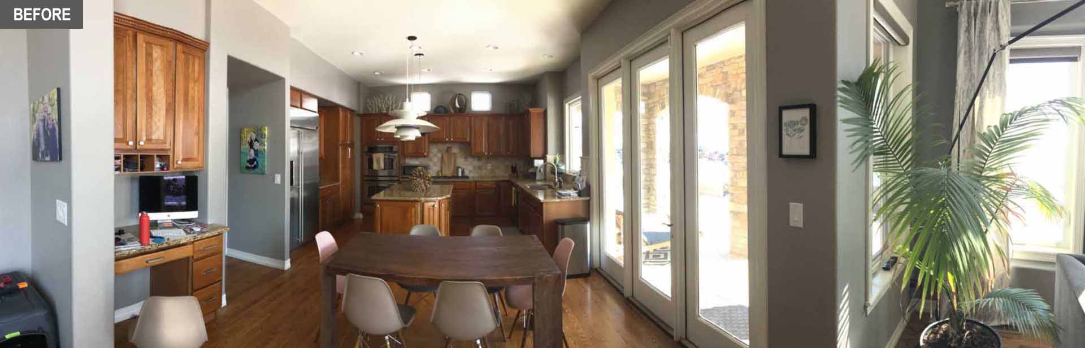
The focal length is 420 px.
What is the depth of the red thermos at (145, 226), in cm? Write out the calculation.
Edges: (144, 212), (144, 245)
True span parallel to the image plane: about 22.4 cm
Span in the image = 245 - 212 = 33 px
Depth = focal length * true span / span in the image = 420 * 22.4 / 33 = 285.1 cm
